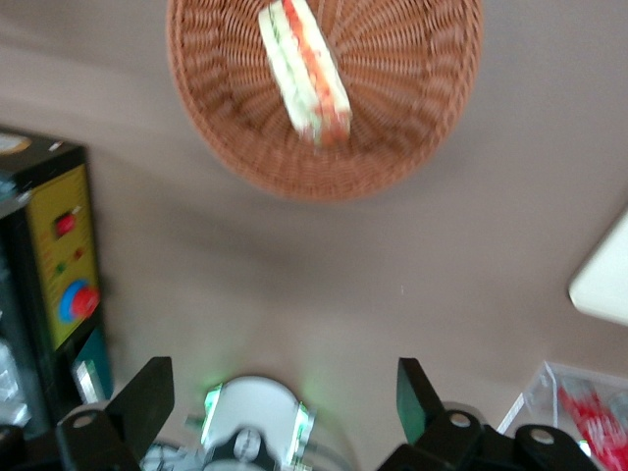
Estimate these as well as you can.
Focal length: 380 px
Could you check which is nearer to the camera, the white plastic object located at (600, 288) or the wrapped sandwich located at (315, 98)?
the wrapped sandwich
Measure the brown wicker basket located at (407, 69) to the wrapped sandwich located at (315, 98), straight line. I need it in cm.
about 14.3 centimetres
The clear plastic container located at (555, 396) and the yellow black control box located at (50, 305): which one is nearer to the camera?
the yellow black control box
